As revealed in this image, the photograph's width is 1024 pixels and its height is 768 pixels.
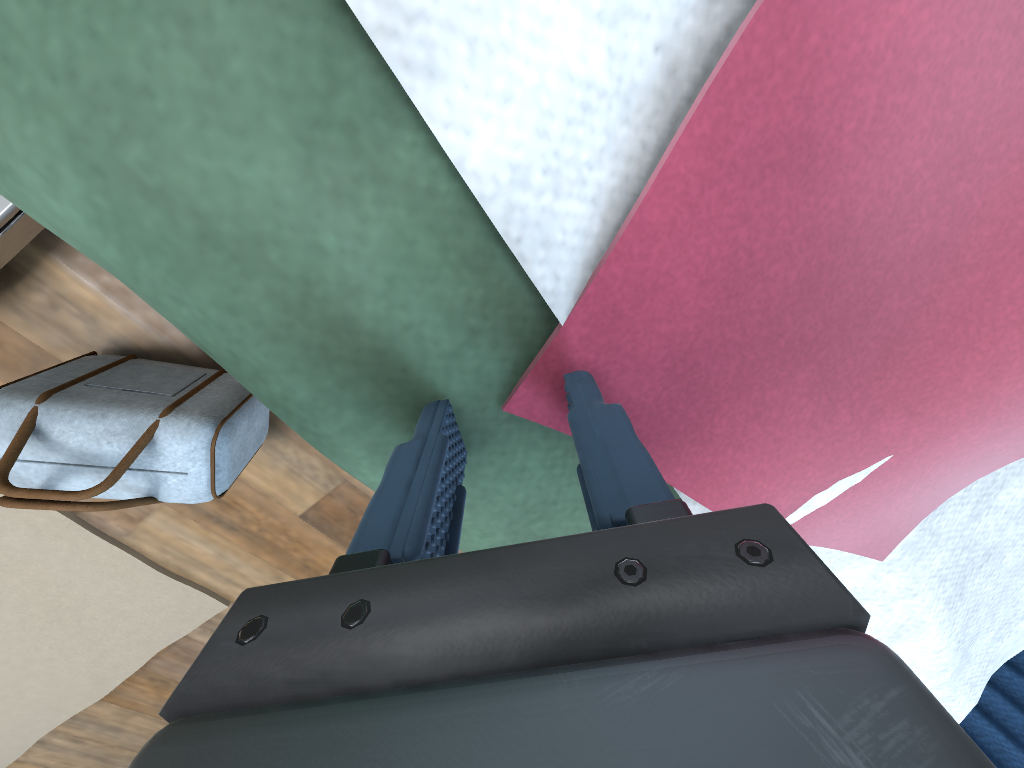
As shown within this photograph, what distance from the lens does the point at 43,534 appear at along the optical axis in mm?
768

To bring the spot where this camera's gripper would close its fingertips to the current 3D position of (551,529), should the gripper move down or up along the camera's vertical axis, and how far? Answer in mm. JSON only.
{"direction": "down", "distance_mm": 64}

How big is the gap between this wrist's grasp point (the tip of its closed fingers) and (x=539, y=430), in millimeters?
21

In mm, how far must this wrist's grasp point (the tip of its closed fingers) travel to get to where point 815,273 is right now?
140

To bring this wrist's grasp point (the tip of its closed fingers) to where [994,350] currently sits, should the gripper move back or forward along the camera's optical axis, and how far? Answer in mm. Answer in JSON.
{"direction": "forward", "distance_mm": 24}

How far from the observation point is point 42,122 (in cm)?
9.6

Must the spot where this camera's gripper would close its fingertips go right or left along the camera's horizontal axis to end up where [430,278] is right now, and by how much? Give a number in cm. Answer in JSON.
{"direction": "left", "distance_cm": 2.8}

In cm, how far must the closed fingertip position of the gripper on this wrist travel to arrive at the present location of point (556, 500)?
6.3

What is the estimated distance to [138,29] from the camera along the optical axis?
9.1 centimetres

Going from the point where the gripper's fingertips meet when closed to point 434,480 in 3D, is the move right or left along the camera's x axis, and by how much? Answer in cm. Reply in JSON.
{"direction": "left", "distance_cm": 2.2}

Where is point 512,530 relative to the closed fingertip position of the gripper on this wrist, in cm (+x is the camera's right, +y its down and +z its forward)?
(0.0, 6.3, 4.1)

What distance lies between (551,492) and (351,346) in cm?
11.5

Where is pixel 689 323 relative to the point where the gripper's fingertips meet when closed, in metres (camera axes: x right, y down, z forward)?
(0.073, -0.038, 0.002)

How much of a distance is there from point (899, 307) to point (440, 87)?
8.34 inches

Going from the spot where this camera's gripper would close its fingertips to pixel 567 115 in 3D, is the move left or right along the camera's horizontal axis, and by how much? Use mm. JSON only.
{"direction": "right", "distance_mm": 17}

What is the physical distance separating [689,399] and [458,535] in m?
0.117

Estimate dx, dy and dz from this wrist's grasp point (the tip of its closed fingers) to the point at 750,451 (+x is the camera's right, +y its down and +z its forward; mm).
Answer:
(115, 20, 29)

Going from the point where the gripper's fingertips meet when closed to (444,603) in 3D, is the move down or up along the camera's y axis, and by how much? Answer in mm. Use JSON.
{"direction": "down", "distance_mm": 21}

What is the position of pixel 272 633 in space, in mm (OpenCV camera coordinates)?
(-38, 39, 59)

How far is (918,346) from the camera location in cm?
17.7
